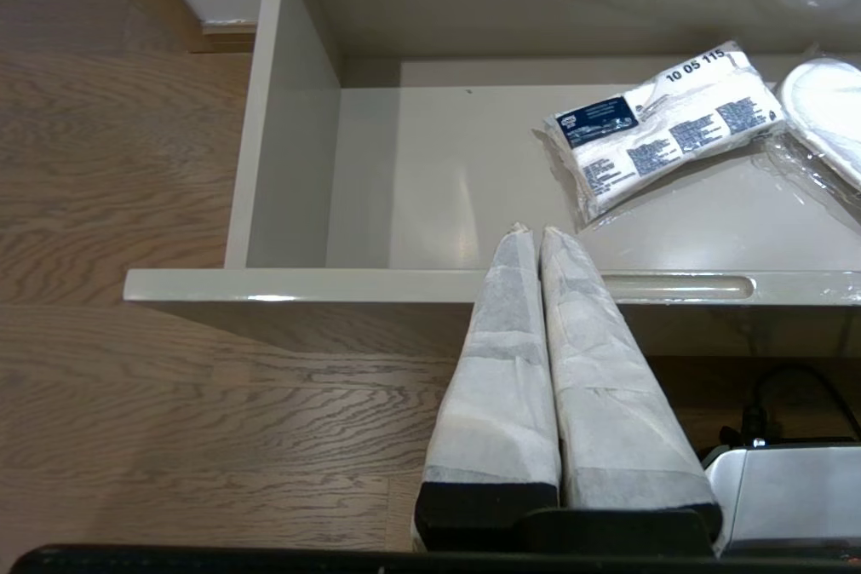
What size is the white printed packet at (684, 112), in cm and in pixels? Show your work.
Real size ≈ 19.5 cm
Edge pixels: (568, 170), (759, 76)
Apparent size = √((759 - 568)² + (170 - 76)²) = 213 px
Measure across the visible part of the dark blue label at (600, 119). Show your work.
Real size ≈ 6.8 cm
Edge pixels: (563, 133), (630, 109)
Apparent size = √((630 - 563)² + (133 - 109)²) = 71 px
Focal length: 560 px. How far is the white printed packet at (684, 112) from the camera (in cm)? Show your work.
Distance = focal length · real size / apparent size = 560 · 19.5 / 213 = 51.3 cm
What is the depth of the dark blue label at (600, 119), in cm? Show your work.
Distance = focal length · real size / apparent size = 560 · 6.8 / 71 = 53.6 cm
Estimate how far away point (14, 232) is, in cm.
100.2
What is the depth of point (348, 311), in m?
0.33
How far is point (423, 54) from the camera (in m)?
0.58
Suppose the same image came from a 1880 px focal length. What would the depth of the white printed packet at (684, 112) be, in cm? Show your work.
Distance = focal length · real size / apparent size = 1880 · 19.5 / 213 = 172.1 cm
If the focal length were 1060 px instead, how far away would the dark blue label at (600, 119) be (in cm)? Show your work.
Distance = focal length · real size / apparent size = 1060 · 6.8 / 71 = 101.5 cm
